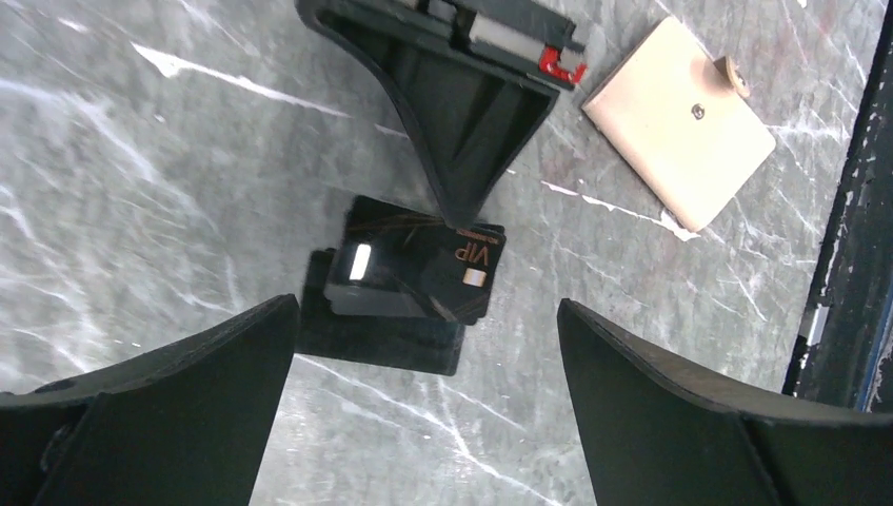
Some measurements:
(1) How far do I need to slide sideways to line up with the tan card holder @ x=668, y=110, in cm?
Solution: Right: 13.3 centimetres
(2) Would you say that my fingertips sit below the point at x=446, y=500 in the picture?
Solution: No
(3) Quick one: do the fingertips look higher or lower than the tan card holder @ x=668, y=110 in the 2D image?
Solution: Lower
